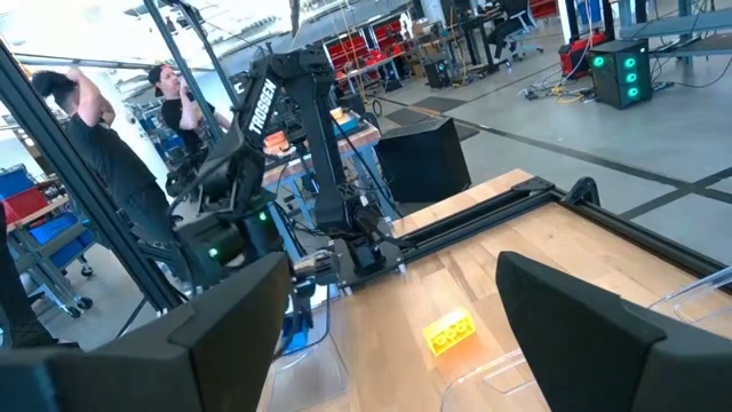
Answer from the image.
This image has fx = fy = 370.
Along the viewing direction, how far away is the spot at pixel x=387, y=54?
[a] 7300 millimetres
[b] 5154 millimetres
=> b
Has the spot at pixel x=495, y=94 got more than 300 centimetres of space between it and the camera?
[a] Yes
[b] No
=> a
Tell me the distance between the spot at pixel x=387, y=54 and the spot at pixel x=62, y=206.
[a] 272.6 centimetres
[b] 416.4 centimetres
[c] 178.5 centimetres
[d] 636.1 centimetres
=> b
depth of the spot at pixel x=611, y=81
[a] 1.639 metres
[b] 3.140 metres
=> b
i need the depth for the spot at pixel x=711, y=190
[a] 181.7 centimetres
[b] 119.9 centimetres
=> a
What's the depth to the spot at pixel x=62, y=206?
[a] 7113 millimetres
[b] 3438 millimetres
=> b
